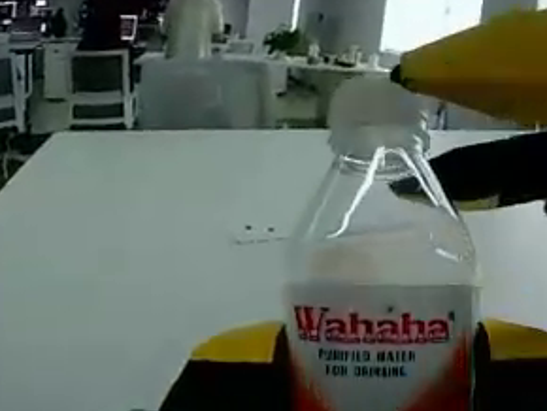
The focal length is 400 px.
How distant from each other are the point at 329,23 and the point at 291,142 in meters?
5.382

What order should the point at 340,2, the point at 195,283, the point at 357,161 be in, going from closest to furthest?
the point at 357,161 → the point at 195,283 → the point at 340,2

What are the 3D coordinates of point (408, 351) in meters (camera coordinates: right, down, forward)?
(0.028, 0.034, 0.082)

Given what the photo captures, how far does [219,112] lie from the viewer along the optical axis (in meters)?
1.278

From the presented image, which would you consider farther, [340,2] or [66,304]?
[340,2]

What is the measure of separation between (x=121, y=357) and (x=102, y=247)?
0.693 feet

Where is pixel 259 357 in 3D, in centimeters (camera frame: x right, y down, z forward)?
(-0.5, 3.9, 9.8)

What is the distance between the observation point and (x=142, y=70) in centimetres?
118.9

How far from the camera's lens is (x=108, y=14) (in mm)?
2277

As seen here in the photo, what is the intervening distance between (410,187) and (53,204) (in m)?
0.677

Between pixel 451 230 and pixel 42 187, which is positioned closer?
pixel 451 230

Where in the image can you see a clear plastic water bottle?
[381, 353]

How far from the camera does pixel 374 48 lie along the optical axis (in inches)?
179.20

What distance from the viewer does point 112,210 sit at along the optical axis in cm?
63.0

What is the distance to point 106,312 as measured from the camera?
16.06 inches

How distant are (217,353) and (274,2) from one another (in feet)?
20.314

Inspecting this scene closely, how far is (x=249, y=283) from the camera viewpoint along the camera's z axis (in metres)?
0.477

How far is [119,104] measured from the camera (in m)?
2.465

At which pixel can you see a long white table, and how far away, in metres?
(87, 268), 0.476 metres
